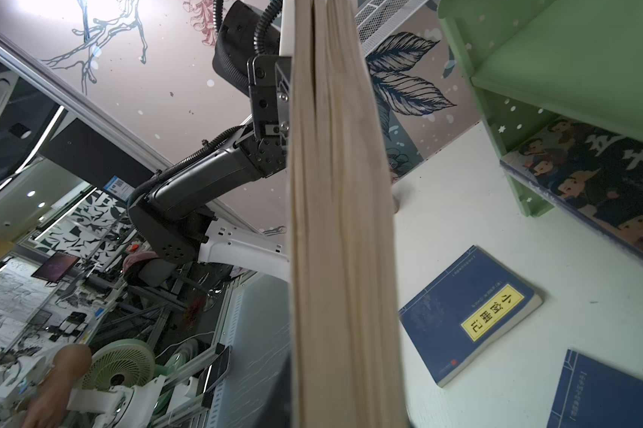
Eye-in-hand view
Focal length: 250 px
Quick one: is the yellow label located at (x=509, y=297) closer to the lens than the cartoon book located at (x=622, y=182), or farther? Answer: Farther.
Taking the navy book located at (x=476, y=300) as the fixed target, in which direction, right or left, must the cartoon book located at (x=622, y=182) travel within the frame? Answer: Left.
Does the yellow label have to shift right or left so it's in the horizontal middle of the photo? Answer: Left.
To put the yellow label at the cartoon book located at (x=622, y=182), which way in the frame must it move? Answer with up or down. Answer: Up.
